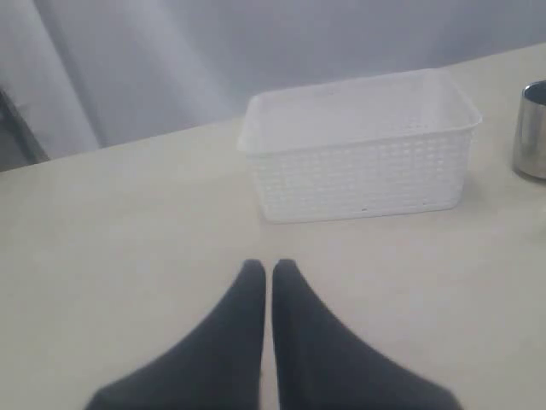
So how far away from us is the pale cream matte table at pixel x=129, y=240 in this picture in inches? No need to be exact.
18
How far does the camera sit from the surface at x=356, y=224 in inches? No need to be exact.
16
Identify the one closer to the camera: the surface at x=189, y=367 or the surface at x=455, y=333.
surface at x=189, y=367
